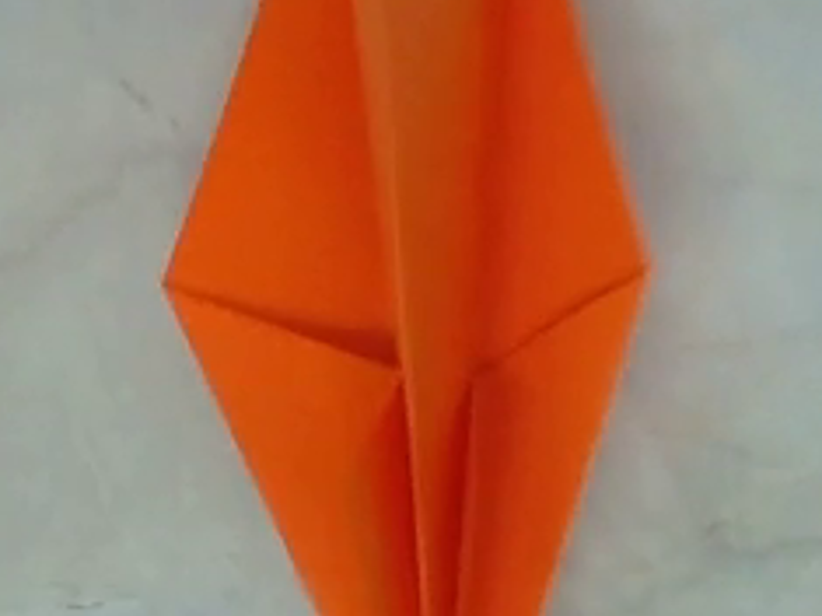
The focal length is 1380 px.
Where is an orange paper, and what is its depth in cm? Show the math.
Location: (407, 274)
Edges: (173, 256), (609, 398)
Span in the image = √((609 − 173)² + (398 − 256)²) = 459 px
Actual span ≈ 9.7 cm
Depth = focal length × actual span / span in the image = 1380 × 9.7 / 459 = 29.2 cm
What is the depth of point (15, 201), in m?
0.321
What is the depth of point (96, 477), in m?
0.309
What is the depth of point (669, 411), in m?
0.277
